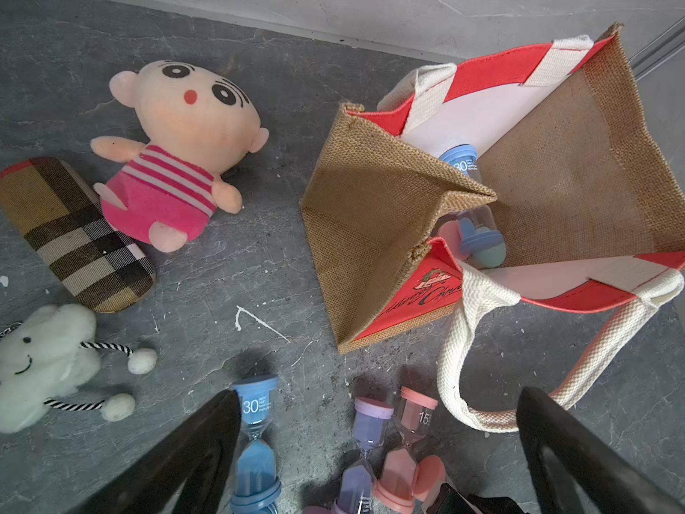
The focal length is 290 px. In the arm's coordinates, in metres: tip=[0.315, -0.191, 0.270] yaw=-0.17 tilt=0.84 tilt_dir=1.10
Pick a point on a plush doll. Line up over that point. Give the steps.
Plush doll: at (182, 133)
Spot straight below the gripper: (309, 367)
Gap right in the picture ≈ -0.138 m
Gap up in the picture ≈ 0.197 m
Picture right, in the arm's axes = (cos(yaw), sin(yaw)) = (cos(-0.17), sin(-0.17)) = (0.986, -0.169)
Picture up, in the arm's axes = (-sin(yaw), cos(yaw)) = (0.169, 0.986)
Move = gap right * picture right + gap up * picture up = -0.138 * (0.986, -0.169) + 0.197 * (0.169, 0.986) = (-0.103, 0.218) m
Goal = tip + move = (0.315, -0.191) + (-0.103, 0.218) = (0.212, 0.027) m
Length of the move = sqrt((-0.103)^2 + 0.218^2) = 0.241 m
Lined up before the move (within 0.02 m)? 0.241 >= 0.02, so no
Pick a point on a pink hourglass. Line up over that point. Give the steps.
Pink hourglass: at (431, 473)
Spot straight below the gripper: (309, 367)
Gap right in the picture ≈ 0.130 m
Gap up in the picture ≈ -0.101 m
Picture right, in the arm's axes = (cos(yaw), sin(yaw)) = (cos(-0.17), sin(-0.17)) = (0.986, -0.169)
Picture up, in the arm's axes = (-sin(yaw), cos(yaw)) = (0.169, 0.986)
Move = gap right * picture right + gap up * picture up = 0.130 * (0.986, -0.169) + (-0.101) * (0.169, 0.986) = (0.111, -0.122) m
Goal = tip + move = (0.315, -0.191) + (0.111, -0.122) = (0.426, -0.313) m
Length of the move = sqrt(0.111^2 + (-0.122)^2) = 0.165 m
Lined up before the move (within 0.02 m)? 0.165 >= 0.02, so no
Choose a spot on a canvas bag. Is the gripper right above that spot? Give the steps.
Canvas bag: at (570, 177)
Spot straight below the gripper: (309, 367)
Gap right in the picture ≈ 0.218 m
Gap up in the picture ≈ 0.162 m
Picture right, in the arm's axes = (cos(yaw), sin(yaw)) = (cos(-0.17), sin(-0.17)) = (0.986, -0.169)
Picture up, in the arm's axes = (-sin(yaw), cos(yaw)) = (0.169, 0.986)
Move = gap right * picture right + gap up * picture up = 0.218 * (0.986, -0.169) + 0.162 * (0.169, 0.986) = (0.242, 0.123) m
Goal = tip + move = (0.315, -0.191) + (0.242, 0.123) = (0.557, -0.068) m
Length of the move = sqrt(0.242^2 + 0.123^2) = 0.271 m
Lined up (within 0.02 m)? 0.271 >= 0.02, so no
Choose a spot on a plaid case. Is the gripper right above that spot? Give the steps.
Plaid case: at (75, 235)
Spot straight below the gripper: (309, 367)
Gap right in the picture ≈ -0.222 m
Gap up in the picture ≈ 0.112 m
Picture right, in the arm's axes = (cos(yaw), sin(yaw)) = (cos(-0.17), sin(-0.17)) = (0.986, -0.169)
Picture up, in the arm's axes = (-sin(yaw), cos(yaw)) = (0.169, 0.986)
Move = gap right * picture right + gap up * picture up = -0.222 * (0.986, -0.169) + 0.112 * (0.169, 0.986) = (-0.200, 0.148) m
Goal = tip + move = (0.315, -0.191) + (-0.200, 0.148) = (0.115, -0.043) m
Length of the move = sqrt((-0.200)^2 + 0.148^2) = 0.249 m
Lined up (within 0.02 m)? 0.249 >= 0.02, so no
